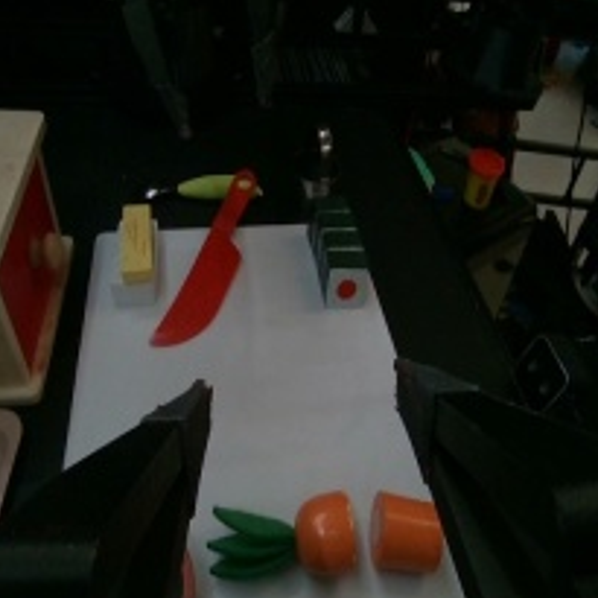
### Quick check: how far is point (240, 334) from point (319, 421) in centimetres? Roughly is fine.
It's about 9 cm.

### Determine whether point (319, 421) or point (535, 80) is closer to the camera.
Point (319, 421) is closest.

### dist point (339, 100) to point (535, 80) in centimetres? Roughly is fine.
Approximately 32 cm.

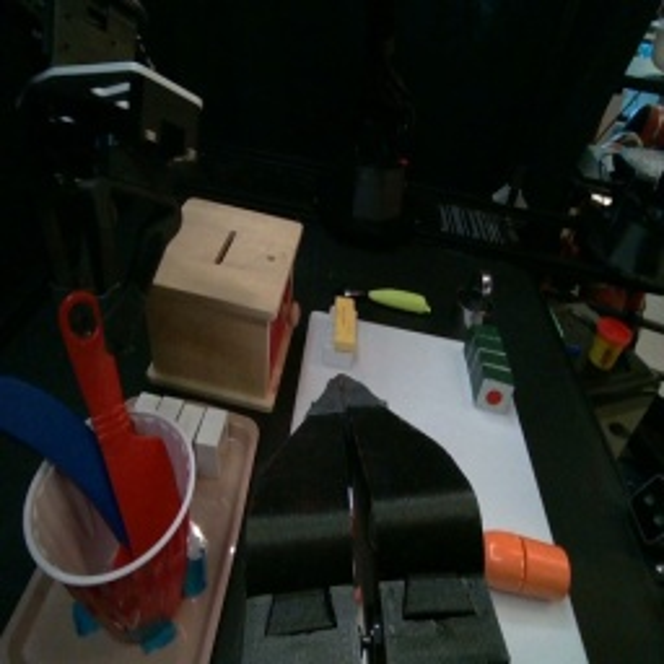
### Quick check: how far is point (250, 382) from point (304, 112) in centimetres? Roughly is fine.
It's about 56 cm.

### Determine whether point (403, 382) or point (258, 374) is closer to the camera.
Point (258, 374) is closest.

### dist point (203, 385) to point (403, 382) in centimetres? Roughly is fine.
Approximately 24 cm.

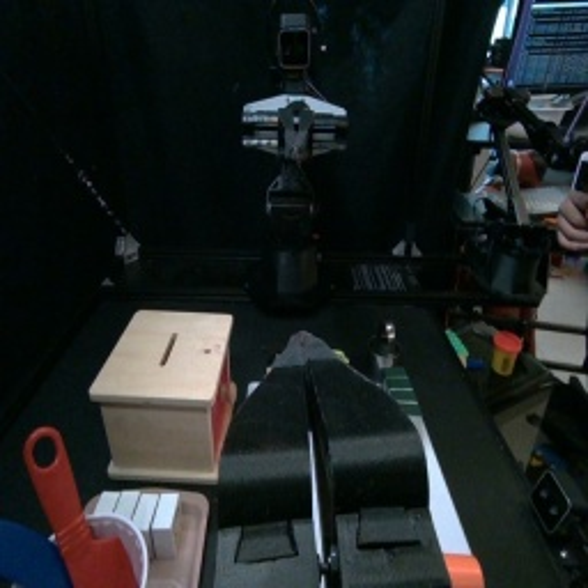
### Quick check: how far is point (233, 527) from point (412, 125) in centimetres? Roughly is fine.
It's about 90 cm.

### Determine whether point (517, 242) or point (233, 527) is closer to the camera.
Point (233, 527) is closest.

### dist point (511, 373) to point (175, 200) in centimetres? Roughly is fine.
Approximately 91 cm.

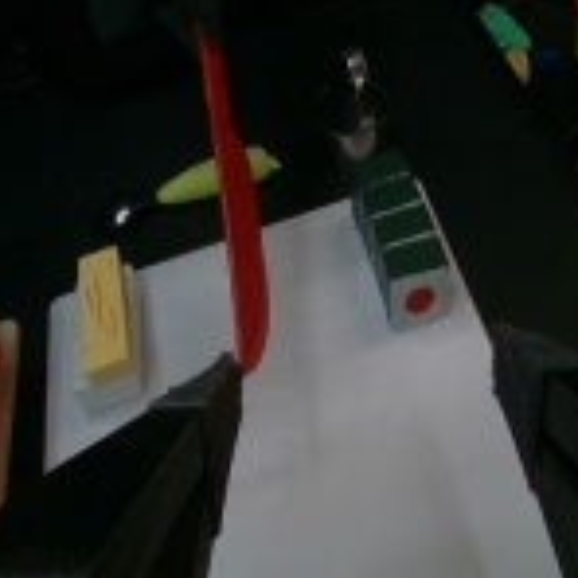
### Quick check: how far is point (341, 314) from point (95, 306) in centimetres? Roughly is fine.
It's about 15 cm.

### Determine whether point (458, 536) or point (72, 130) is closer to the camera.
Point (458, 536) is closest.

### dist point (361, 392) to point (458, 536) in centimetres? Roughly is fine.
Approximately 9 cm.

